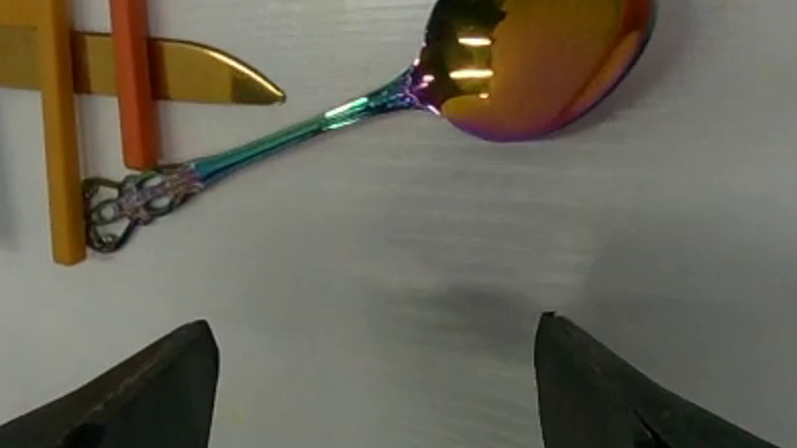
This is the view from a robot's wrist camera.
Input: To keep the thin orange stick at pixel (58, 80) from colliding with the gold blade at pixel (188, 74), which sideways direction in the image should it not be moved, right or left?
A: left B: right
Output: B
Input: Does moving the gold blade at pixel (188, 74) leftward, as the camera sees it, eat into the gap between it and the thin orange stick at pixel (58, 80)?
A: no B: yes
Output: B
